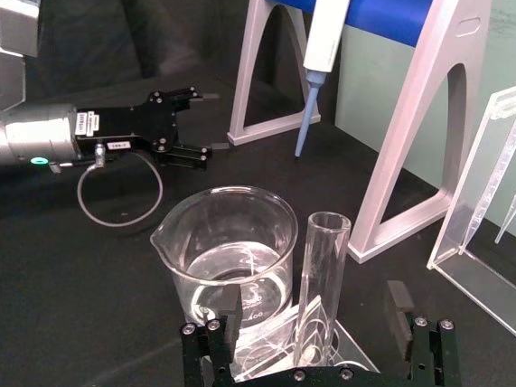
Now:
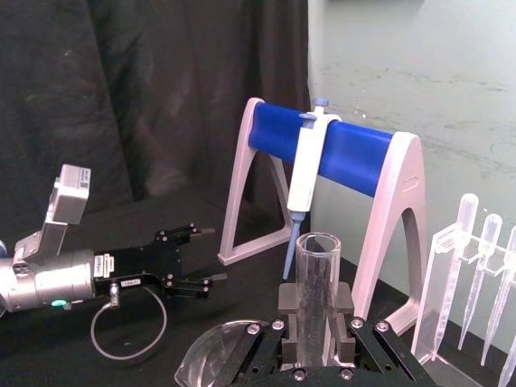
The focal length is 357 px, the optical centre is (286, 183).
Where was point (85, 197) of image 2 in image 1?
[34, 16]
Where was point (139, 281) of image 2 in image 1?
[129, 144]
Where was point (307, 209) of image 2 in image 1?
[329, 70]
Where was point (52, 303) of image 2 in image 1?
[32, 160]
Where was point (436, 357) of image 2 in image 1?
[464, 252]
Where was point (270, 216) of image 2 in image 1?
[290, 100]
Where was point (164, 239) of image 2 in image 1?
[159, 101]
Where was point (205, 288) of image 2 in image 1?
[203, 157]
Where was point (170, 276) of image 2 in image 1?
[163, 140]
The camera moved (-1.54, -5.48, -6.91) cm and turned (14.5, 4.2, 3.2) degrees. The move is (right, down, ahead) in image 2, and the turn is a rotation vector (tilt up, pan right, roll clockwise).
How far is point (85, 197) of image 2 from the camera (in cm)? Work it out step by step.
Same point in image 1: (34, 16)
Lens distortion: small
With the camera's turn undone = (34, 16) rotated by (-14.5, -4.2, -3.2) degrees = (8, 125)
Parallax in x = 8 − 85 = -77 px
Pixels from centre = 8 − 286 = -278 px
Depth = (focal length × move right − pixels from centre × move ahead) ÷ parallax = (357 × (-1.54) − (-278) × (-6.91)) ÷ (-77) = (-549.78 − 1920.98) ÷ (-77) = -2470.76 ÷ (-77) = 32.1 cm
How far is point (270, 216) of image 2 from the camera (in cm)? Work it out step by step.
Same point in image 1: (290, 100)
Lens distortion: small
With the camera's turn undone = (290, 100) rotated by (-14.5, -4.2, -3.2) degrees = (262, 192)
Parallax in y = 192 − 216 = -24 px
Pixels from centre = 192 − 183 = 9 px
Depth = (focal length × move down − pixels from centre × move ahead) ÷ parallax = (357 × (-5.48) − 9 × (-6.91)) ÷ (-24) = (-1956.36 − (-62.19)) ÷ (-24) = -1894.17 ÷ (-24) = 78.9 cm
